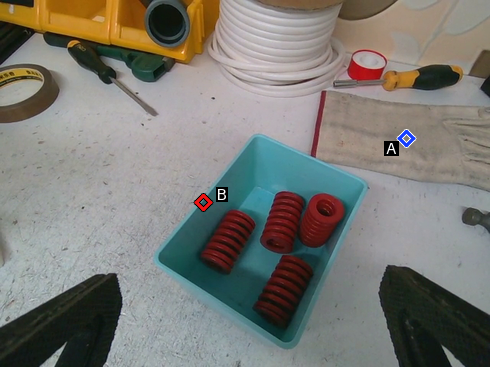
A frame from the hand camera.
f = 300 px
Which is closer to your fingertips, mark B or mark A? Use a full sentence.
Checking mark B against mark A, the one nearer my gripper is mark B.

